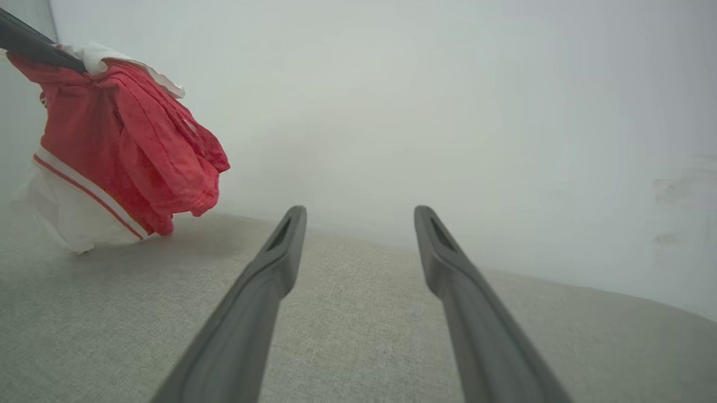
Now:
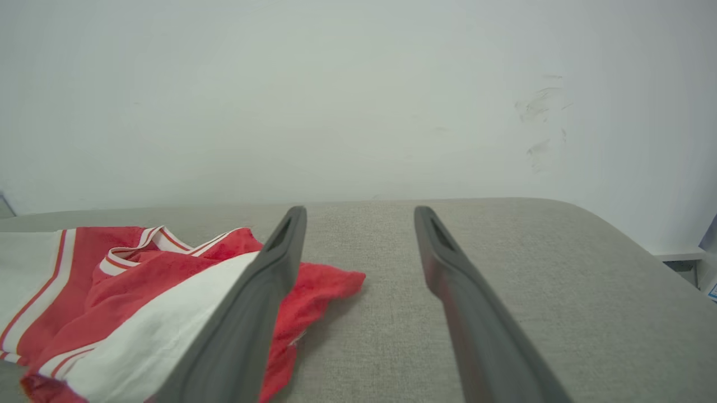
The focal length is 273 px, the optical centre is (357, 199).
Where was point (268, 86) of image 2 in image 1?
[367, 112]
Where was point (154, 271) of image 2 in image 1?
hidden
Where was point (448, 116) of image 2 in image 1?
[567, 179]
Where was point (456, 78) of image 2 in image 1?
[587, 137]
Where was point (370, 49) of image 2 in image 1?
[489, 90]
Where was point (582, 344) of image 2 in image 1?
out of view
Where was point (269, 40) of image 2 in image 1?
[380, 66]
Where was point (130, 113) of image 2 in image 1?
[227, 115]
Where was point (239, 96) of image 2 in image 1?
[334, 117]
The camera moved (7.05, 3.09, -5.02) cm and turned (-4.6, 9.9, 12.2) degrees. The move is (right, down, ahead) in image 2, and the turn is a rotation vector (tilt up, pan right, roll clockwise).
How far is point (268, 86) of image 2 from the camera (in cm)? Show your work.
In image 1: (367, 112)
Lens distortion: small
Without the rotation = (367, 112) rotated by (4.6, -9.9, -12.2) degrees = (298, 91)
Shift in x = 298 - 268 = 30 px
Pixels from centre = 298 - 357 = -59 px
Depth = (focal length * move right - pixels from centre * move ahead) / shift = (273 * 7.05 - (-59) * (-5.02)) / 30 = (1924.65 - 296.18) / 30 = 1628.47 / 30 = 54.3 cm
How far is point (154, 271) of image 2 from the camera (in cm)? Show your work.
In image 1: hidden, so can't triangulate
Estimated depth: about 23.0 cm
